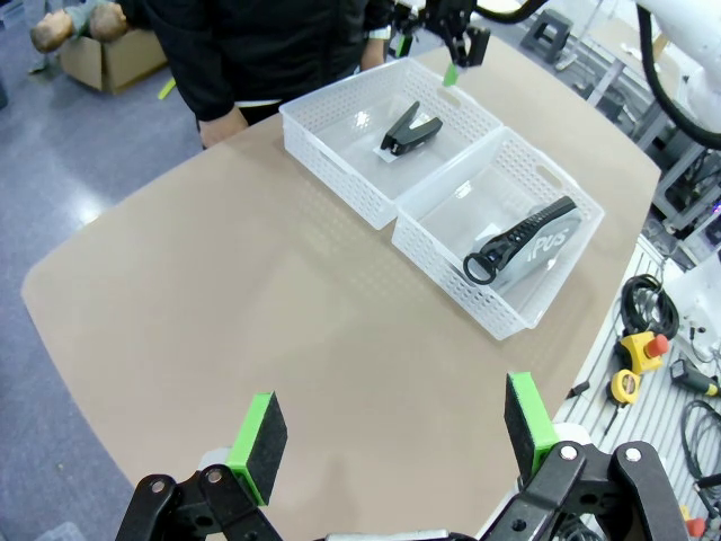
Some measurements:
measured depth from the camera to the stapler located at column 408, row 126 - 24 inches
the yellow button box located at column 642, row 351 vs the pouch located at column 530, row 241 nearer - The pouch
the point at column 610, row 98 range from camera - 83 inches
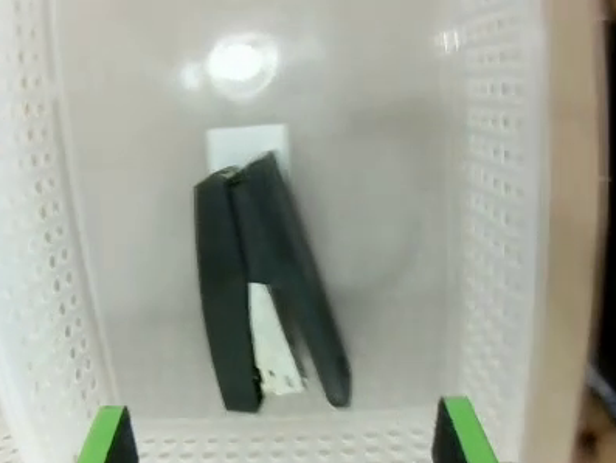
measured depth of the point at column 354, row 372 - 11 inches
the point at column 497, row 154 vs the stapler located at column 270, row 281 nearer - The point at column 497, row 154
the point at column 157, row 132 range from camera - 10 inches
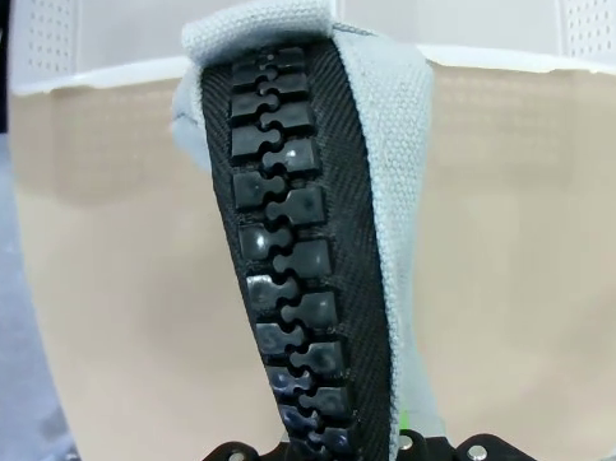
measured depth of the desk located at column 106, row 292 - 15 inches
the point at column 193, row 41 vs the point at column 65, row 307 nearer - The point at column 193, row 41
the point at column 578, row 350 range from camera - 15 inches
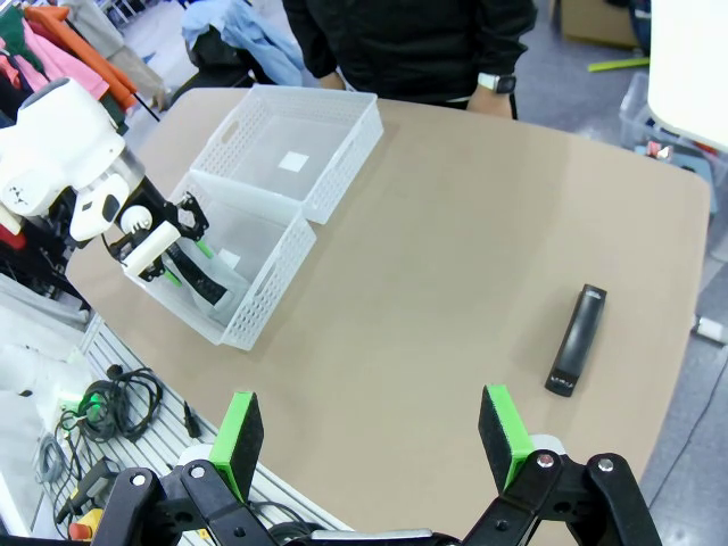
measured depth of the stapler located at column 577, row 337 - 15 inches
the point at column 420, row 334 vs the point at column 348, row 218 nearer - The point at column 420, row 334
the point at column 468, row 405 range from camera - 17 inches
